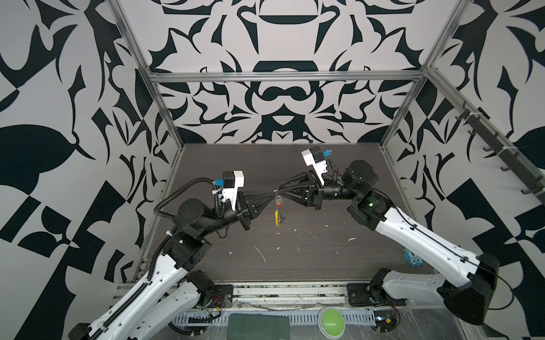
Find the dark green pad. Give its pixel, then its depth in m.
(255, 323), 0.702 m
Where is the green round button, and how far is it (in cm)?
(331, 318), 69.2 cm
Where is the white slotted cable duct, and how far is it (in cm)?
(356, 317), 72.0 cm
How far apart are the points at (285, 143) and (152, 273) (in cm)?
94.5
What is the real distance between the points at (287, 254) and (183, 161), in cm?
75.4
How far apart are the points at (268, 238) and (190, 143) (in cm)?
73.8
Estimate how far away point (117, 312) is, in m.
0.409
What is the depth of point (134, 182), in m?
0.878
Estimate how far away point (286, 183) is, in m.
0.559
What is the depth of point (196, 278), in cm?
65.9
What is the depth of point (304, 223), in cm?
93.4
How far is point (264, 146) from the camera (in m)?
1.242
